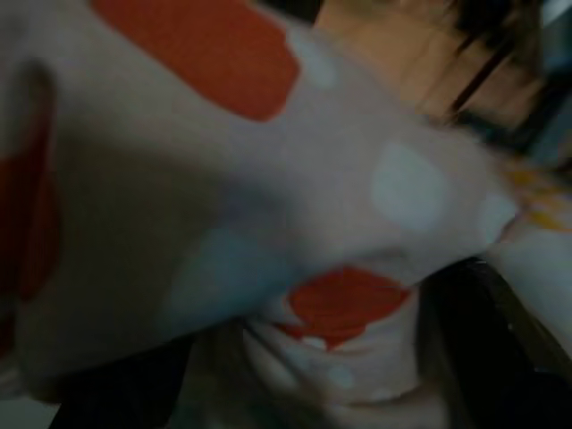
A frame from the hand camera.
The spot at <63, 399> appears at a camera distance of 6.4 cm.
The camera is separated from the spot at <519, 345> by 6.4 cm.
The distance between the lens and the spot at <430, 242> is 6.9 cm.
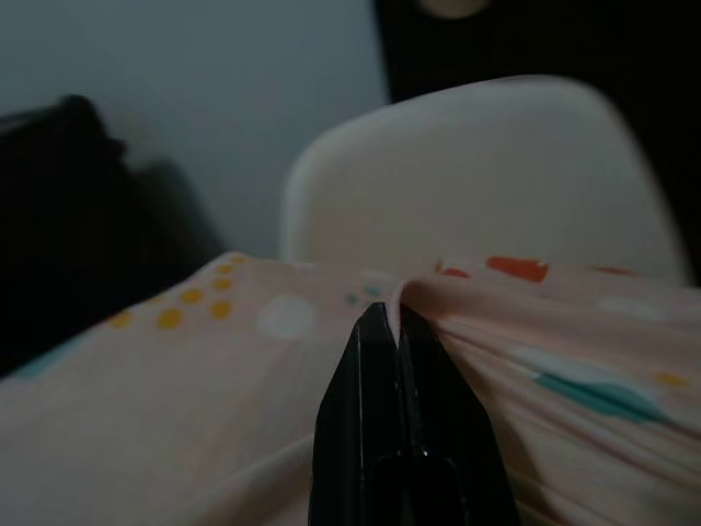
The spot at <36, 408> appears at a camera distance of 10.4 cm.
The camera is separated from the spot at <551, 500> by 7.7 cm.
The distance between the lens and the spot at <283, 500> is 8.0 cm.
